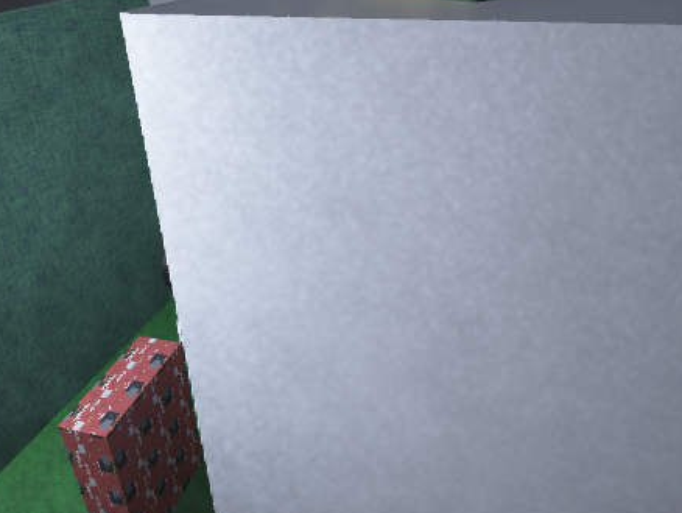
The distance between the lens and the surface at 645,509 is 16 in.
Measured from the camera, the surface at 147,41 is 16 in away.
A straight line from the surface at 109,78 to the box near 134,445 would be 24 in long.
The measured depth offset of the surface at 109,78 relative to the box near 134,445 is 12 in.
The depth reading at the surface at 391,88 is 14 in.
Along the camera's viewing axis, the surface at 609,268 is 13 in out.
